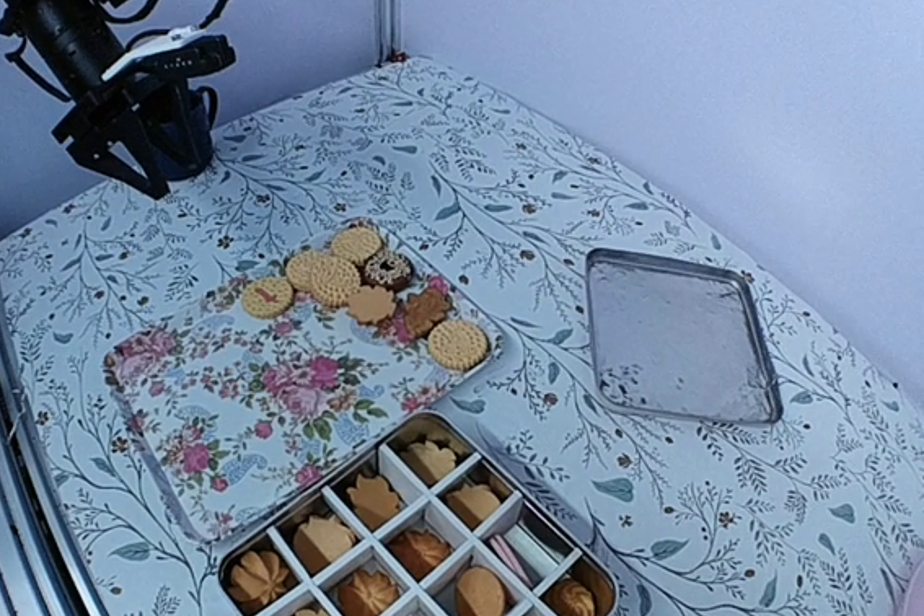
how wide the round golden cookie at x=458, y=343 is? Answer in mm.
approximately 48 mm
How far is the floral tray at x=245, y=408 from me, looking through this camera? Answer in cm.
approximately 42.6 cm
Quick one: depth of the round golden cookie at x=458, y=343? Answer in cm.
approximately 45.0 cm
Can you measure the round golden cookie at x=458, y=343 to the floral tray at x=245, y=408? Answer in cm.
approximately 17.9 cm
